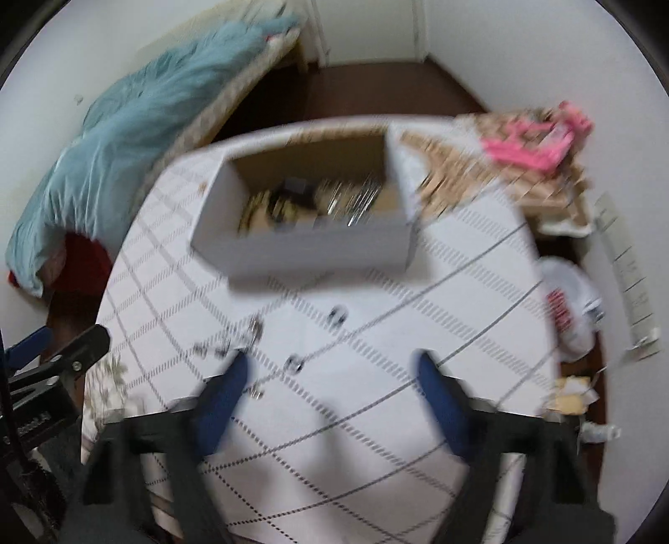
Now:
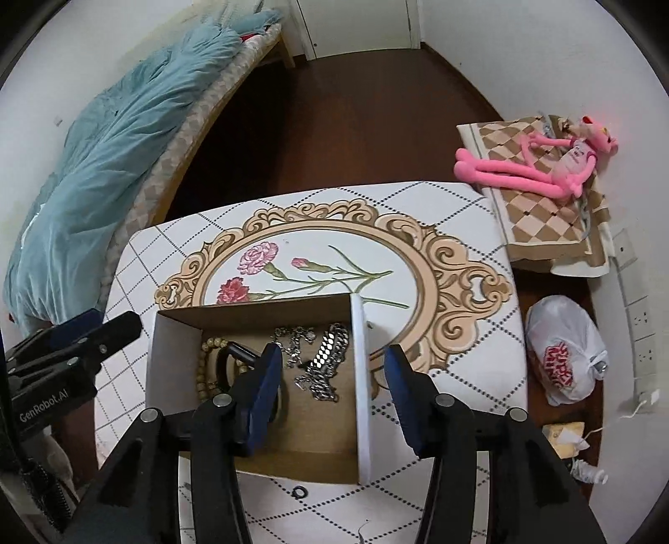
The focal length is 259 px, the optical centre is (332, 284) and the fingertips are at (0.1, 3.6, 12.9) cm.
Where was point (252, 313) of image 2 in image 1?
[299, 160]
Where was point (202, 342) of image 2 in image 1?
[247, 205]
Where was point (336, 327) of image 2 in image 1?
[371, 177]
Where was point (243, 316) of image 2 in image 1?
[289, 165]
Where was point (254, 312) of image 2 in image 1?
[300, 158]
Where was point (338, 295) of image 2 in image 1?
[374, 136]
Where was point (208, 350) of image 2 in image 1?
[252, 208]
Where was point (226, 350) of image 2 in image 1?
[278, 192]
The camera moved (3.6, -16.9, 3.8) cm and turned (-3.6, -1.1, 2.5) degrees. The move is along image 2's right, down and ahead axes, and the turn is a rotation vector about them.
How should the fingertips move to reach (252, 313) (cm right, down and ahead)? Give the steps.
Same point in image 1: (299, 160)
Lens distortion: too large to triangulate
Estimated depth ≈ 19.3 cm
Right of the camera ≈ -6.2 cm
Down from the camera ≈ 2.2 cm
From the fingertips = (right, down, depth) - fingertips = (-6.2, 2.2, 19.3) - (0.1, 3.6, 12.9) = (-6.3, -1.4, 6.4) cm
Is that point where the fingertips would close? no
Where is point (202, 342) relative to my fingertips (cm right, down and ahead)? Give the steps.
Same point in image 1: (247, 205)
Lens distortion: too large to triangulate
Estimated depth ≈ 23.9 cm
Right of the camera ≈ -13.6 cm
Down from the camera ≈ 6.0 cm
From the fingertips = (right, down, depth) - fingertips = (-13.6, 6.0, 23.9) - (0.1, 3.6, 12.9) = (-13.7, 2.4, 11.0) cm
Is that point where the fingertips would close? no
